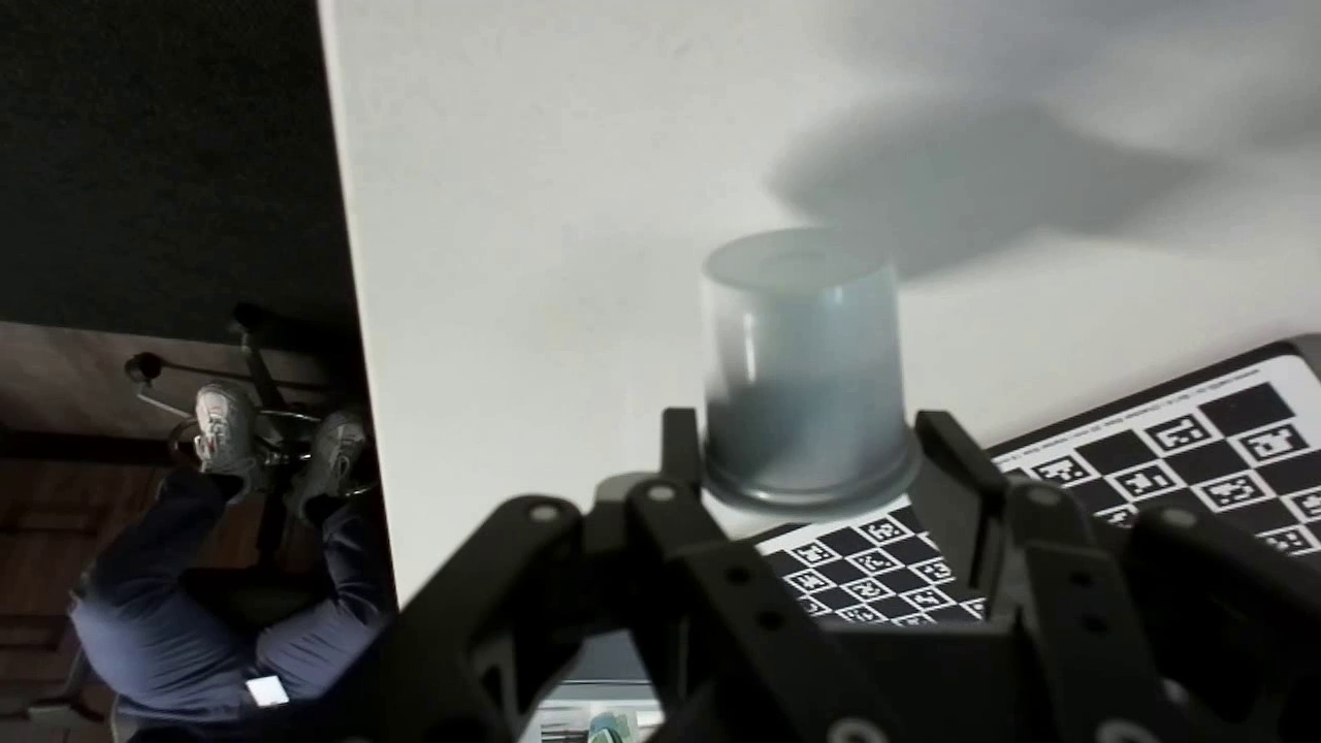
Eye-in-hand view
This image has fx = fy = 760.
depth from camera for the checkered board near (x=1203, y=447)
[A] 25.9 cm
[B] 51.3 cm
A
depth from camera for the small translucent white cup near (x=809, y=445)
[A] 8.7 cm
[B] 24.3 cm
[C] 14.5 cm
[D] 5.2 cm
C
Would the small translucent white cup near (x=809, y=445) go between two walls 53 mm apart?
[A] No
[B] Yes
B
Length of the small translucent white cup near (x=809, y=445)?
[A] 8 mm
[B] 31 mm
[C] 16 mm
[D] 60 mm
D
